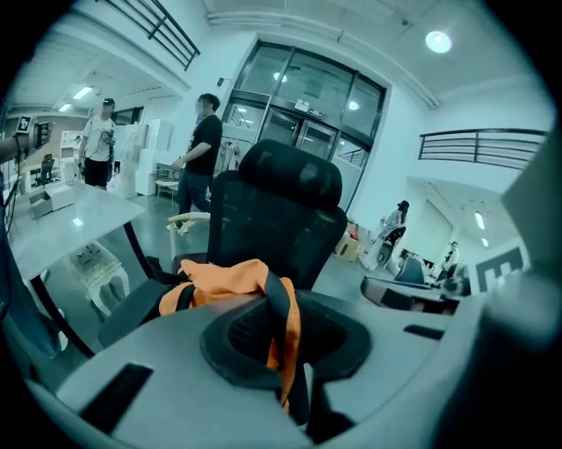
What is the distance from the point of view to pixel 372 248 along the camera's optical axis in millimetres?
2467

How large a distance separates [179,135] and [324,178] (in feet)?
11.578

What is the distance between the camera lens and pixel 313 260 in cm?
50.1

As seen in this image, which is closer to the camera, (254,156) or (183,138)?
(254,156)

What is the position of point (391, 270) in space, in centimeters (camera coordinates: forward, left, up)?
(271.8, -288.8, -117.4)

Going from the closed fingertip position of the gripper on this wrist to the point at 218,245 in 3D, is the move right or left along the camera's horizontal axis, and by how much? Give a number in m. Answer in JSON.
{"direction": "left", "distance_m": 0.230}

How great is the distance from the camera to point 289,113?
2.408 metres

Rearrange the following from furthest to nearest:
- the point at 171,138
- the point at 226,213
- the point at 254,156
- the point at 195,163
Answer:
the point at 171,138, the point at 195,163, the point at 226,213, the point at 254,156

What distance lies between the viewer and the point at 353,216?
290.3cm

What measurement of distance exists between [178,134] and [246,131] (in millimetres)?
1571

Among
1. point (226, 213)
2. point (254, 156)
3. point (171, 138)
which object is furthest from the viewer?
point (171, 138)

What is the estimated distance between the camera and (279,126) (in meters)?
2.523

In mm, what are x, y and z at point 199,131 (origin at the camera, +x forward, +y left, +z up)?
(1132, 849, 1016)

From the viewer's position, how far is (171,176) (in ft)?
7.825

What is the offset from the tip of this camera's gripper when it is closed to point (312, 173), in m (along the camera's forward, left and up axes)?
(0.305, -0.102, 0.225)

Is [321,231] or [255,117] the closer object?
[321,231]

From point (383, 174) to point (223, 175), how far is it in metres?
3.546

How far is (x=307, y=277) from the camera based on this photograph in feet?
1.668

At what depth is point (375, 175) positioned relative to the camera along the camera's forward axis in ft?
8.430

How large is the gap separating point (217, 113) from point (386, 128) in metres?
3.802

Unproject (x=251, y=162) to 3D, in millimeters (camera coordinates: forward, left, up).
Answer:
(391, 85, 197)

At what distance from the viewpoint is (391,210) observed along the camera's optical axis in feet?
9.324

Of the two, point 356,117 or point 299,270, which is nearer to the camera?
point 299,270

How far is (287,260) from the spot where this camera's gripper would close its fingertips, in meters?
0.400

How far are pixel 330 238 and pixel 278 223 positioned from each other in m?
0.208

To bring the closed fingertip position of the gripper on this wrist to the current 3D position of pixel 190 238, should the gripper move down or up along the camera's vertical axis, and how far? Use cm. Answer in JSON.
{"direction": "down", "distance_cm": 12.8}

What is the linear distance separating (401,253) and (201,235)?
5603mm
